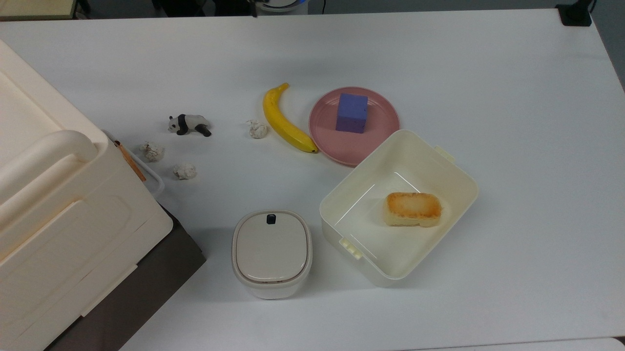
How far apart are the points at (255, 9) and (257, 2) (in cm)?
1.4
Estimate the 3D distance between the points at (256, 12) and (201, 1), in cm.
9.2
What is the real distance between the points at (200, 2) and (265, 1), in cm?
12.2
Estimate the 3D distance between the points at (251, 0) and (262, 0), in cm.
2.1
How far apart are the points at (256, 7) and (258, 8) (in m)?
0.003
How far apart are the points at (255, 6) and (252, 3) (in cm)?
0.7
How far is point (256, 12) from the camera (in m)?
0.681
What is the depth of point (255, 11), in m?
0.675
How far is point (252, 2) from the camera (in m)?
0.656
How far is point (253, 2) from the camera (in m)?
0.654
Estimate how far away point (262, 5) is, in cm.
67.7
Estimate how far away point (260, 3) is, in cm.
66.3
